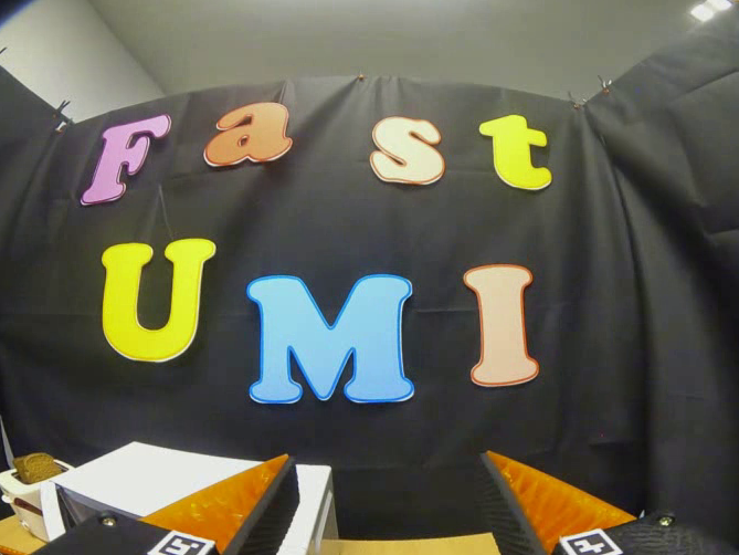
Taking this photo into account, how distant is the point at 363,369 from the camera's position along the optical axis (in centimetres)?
70.3

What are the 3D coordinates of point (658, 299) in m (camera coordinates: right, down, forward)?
(0.611, 0.032, 0.564)

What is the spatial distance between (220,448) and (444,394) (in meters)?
0.52

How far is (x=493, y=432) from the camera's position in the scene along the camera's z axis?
0.68 meters

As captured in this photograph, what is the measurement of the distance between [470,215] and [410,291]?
0.838 feet

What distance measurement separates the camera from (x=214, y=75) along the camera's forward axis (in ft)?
6.19

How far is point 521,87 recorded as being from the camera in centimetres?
102.1

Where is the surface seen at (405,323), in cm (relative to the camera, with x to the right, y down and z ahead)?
(7.6, 10.9, 73.1)

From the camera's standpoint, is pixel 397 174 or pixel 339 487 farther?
pixel 397 174

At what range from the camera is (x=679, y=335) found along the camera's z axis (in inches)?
19.77

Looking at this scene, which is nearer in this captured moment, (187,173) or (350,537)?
(350,537)

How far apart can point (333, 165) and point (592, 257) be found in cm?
67.7

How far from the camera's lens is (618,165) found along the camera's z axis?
71.5 centimetres

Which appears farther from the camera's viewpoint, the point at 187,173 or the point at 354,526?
the point at 187,173

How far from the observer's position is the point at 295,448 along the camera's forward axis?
66.1 centimetres

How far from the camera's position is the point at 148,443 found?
638 millimetres

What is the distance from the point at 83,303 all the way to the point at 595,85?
172.8 cm

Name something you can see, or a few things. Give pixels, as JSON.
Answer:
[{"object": "microwave", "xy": [132, 482]}]
